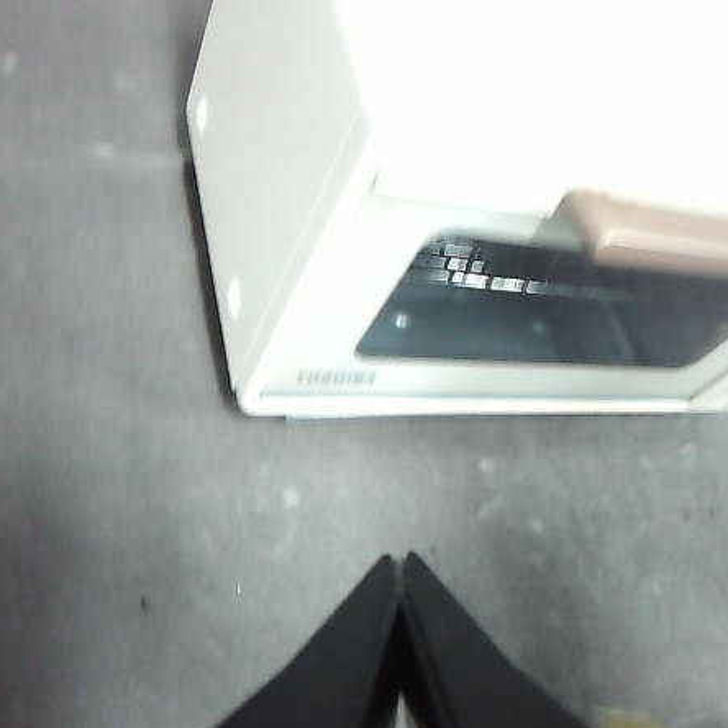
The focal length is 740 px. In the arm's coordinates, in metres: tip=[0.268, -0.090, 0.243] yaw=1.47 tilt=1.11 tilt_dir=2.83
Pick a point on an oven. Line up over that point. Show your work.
Oven: pixel (289, 215)
Where the gripper would land: below the picture
Gap right in the picture ≈ -0.016 m
Gap up in the picture ≈ 0.182 m
Picture right, in the arm's axes = (cos(yaw), sin(yaw)) = (cos(1.47), sin(1.47)) = (0.101, 0.995)
Picture up, in the arm's axes = (-sin(yaw), cos(yaw)) = (-0.995, 0.101)
Move = gap right × picture right + gap up × picture up = -0.016 × (0.101, 0.995) + 0.182 × (-0.995, 0.101) = (-0.183, 0.002) m
Goal = tip + move = (0.268, -0.090) + (-0.183, 0.002) = (0.085, -0.088) m
Length of the move = √((-0.183)² + 0.002²) = 0.183 m
Lined up before moving (within 0.02 m)? 0.183 ≥ 0.02, so no
